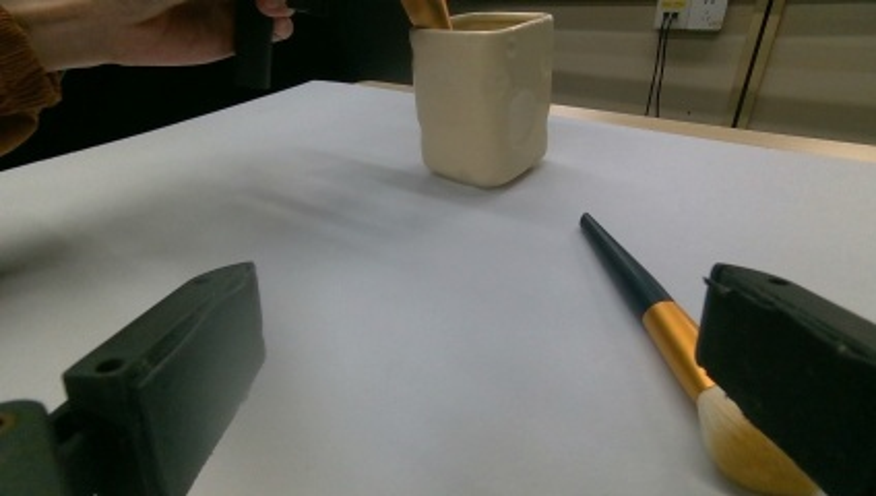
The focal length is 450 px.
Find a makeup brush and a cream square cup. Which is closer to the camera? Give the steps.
Makeup brush: pixel (753, 461), depth ~ 13.8 cm
Cream square cup: pixel (482, 63), depth ~ 27.8 cm
Depths: 13.8 < 27.8
Answer: makeup brush
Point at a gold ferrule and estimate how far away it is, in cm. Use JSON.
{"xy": [674, 331], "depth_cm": 18.3}
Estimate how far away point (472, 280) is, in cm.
24.6
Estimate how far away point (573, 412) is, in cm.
17.2
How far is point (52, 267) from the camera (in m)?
0.29
